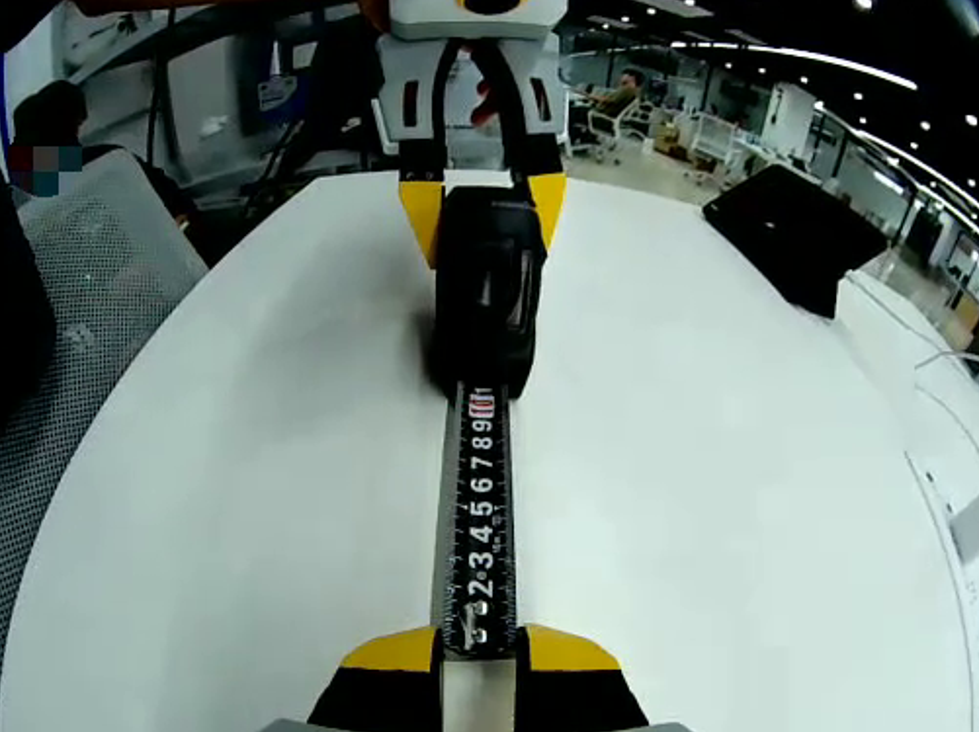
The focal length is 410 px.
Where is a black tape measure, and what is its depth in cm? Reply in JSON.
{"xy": [479, 596], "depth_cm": 12.5}
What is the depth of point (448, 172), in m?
0.495
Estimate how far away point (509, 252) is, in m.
0.162
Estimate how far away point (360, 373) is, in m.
0.210
